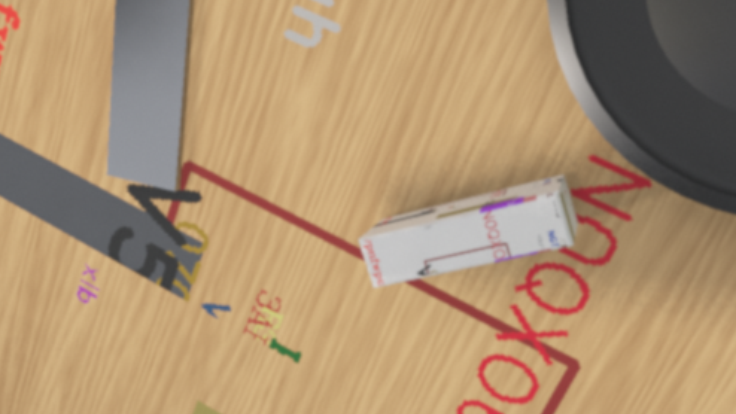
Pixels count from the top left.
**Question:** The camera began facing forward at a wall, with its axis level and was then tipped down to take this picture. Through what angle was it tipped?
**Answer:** 68°

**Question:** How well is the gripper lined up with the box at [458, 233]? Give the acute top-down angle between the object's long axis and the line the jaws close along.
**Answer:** 19°

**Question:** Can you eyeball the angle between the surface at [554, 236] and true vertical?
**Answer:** 90°

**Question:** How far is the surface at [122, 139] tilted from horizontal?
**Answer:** 0°

